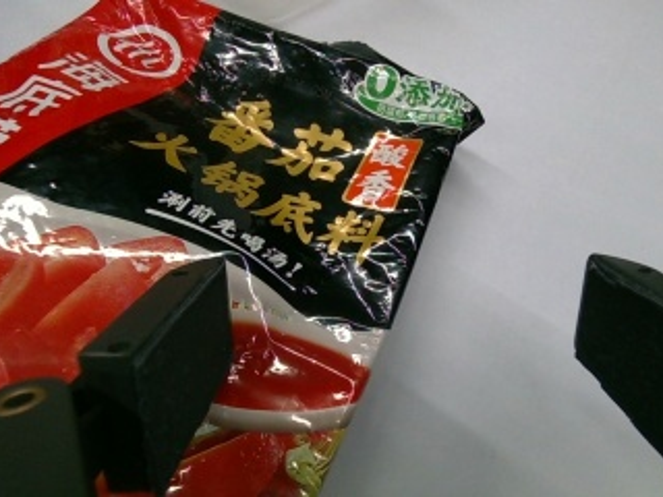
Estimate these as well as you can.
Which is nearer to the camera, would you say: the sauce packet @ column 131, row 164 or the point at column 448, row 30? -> That's the sauce packet @ column 131, row 164.
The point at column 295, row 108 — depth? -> It's about 0.156 m away.
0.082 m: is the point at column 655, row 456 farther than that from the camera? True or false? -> True.
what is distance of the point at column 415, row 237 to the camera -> Approximately 0.127 m.
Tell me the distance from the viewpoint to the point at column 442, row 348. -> The camera is 0.136 m from the point at column 442, row 348.
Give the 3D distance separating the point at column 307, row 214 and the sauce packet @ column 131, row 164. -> Roughly 0.050 m in a straight line.
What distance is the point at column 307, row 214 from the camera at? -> Roughly 0.133 m from the viewpoint.
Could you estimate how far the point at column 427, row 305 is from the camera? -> About 0.144 m.
